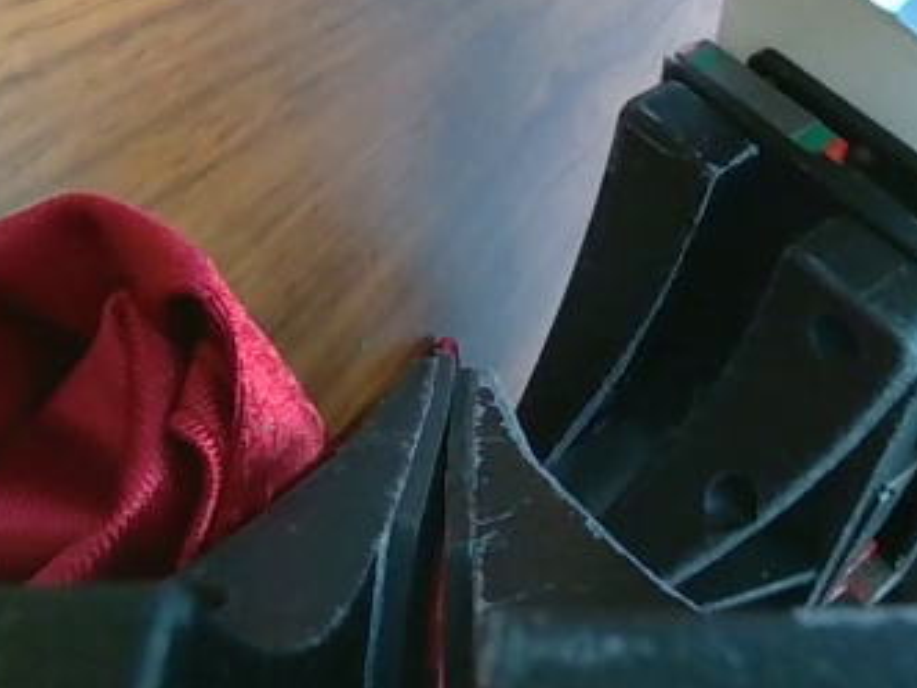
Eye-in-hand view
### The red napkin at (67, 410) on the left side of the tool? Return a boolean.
True

